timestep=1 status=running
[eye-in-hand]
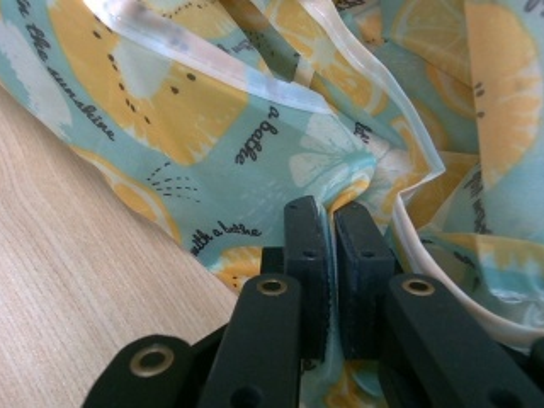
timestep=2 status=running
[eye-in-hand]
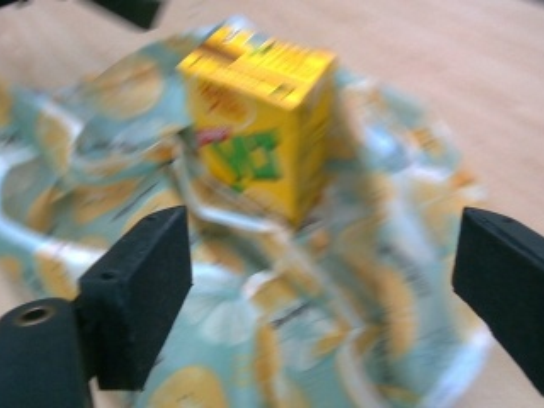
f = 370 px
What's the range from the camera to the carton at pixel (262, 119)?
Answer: 0.172 m
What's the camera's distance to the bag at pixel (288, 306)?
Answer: 0.205 m
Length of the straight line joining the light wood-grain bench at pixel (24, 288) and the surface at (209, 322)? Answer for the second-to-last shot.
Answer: 0.065 m
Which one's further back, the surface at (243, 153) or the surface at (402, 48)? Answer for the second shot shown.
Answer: The surface at (402, 48)
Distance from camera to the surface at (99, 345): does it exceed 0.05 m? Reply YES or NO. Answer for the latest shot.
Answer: YES
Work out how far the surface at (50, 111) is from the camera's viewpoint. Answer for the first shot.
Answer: 0.134 m
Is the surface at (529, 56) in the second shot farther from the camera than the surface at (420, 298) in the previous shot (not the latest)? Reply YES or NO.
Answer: YES
